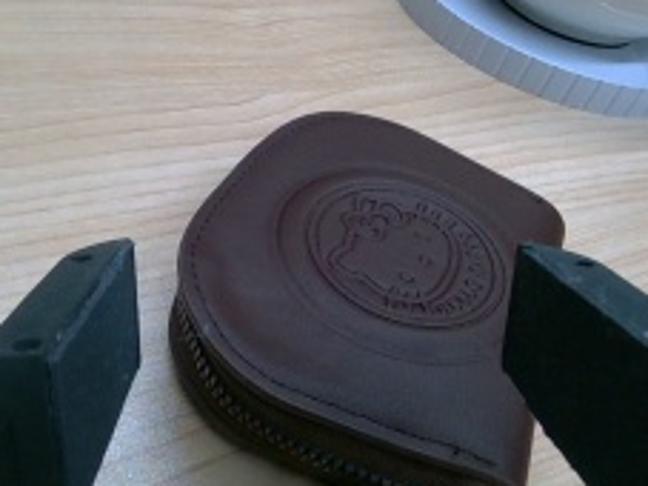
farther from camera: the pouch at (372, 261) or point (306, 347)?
pouch at (372, 261)
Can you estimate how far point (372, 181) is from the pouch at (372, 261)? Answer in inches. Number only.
1.2
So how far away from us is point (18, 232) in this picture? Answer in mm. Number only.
159
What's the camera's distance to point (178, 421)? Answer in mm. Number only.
137
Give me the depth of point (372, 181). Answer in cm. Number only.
16.9
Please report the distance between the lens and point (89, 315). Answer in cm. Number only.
7.6
